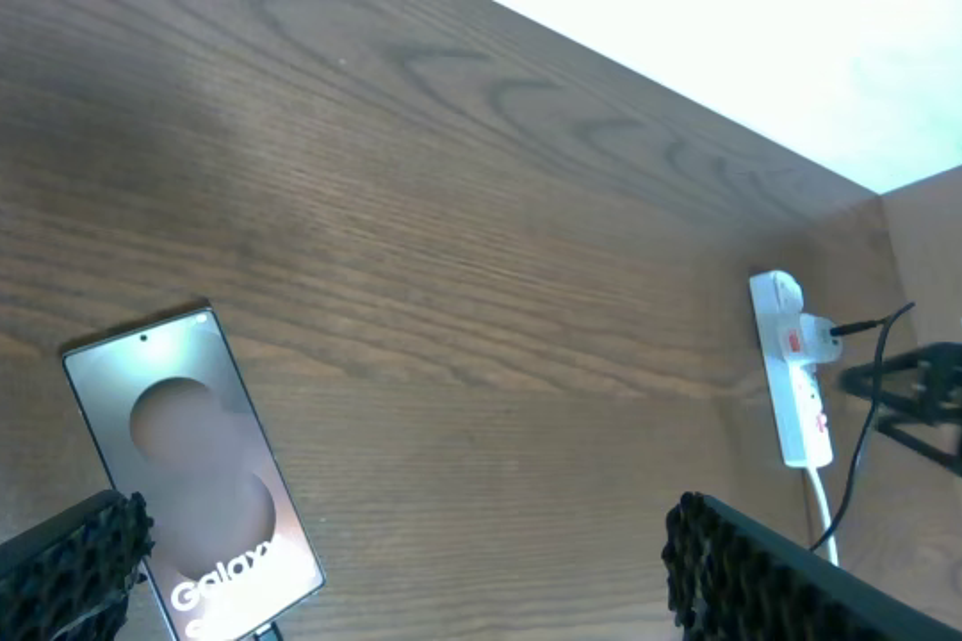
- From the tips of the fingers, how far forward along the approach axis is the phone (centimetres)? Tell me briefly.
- 16.8 cm.
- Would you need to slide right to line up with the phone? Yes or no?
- No
